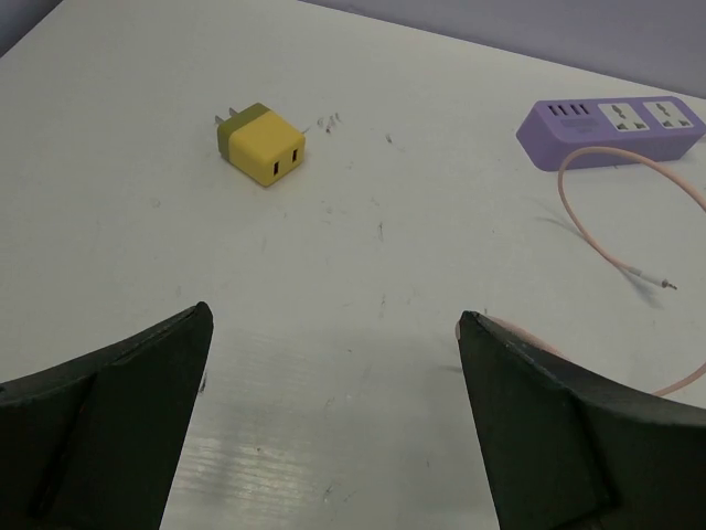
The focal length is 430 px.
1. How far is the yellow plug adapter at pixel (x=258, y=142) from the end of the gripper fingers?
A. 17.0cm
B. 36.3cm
A
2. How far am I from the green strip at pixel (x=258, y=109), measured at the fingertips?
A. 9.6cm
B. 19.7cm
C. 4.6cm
B
